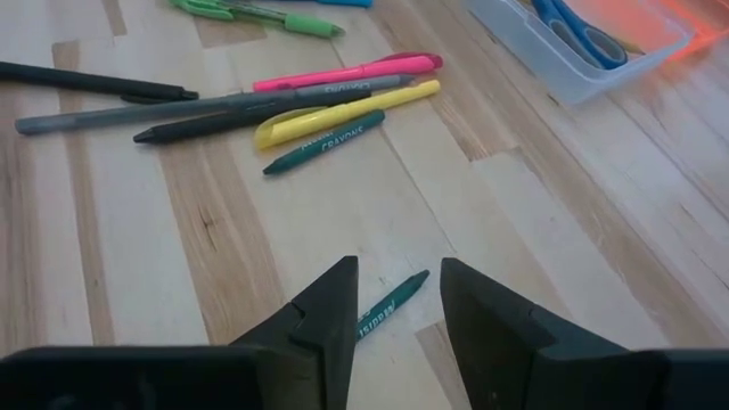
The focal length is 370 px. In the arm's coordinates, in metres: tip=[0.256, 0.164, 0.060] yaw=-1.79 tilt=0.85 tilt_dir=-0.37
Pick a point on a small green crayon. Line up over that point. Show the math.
Small green crayon: pixel (388, 306)
Going straight down, the gripper lands at: (360, 323)
Error right in the image ≈ 0.013 m
Error up in the image ≈ 0.007 m
Image right, in the arm's axes = (cos(yaw), sin(yaw)) = (cos(-1.79), sin(-1.79)) = (-0.217, -0.976)
Image up, in the arm's axes = (-sin(yaw), cos(yaw)) = (0.976, -0.217)
Move = error right × image right + error up × image up = 0.013 × (-0.217, -0.976) + 0.007 × (0.976, -0.217) = (0.004, -0.014) m
Goal = tip + move = (0.256, 0.164) + (0.004, -0.014) = (0.260, 0.150) m
Distance to move = √(0.004² + (-0.014)²) = 0.015 m
Lined up before the move (within 0.02 m)? 0.015 < 0.02, so yes
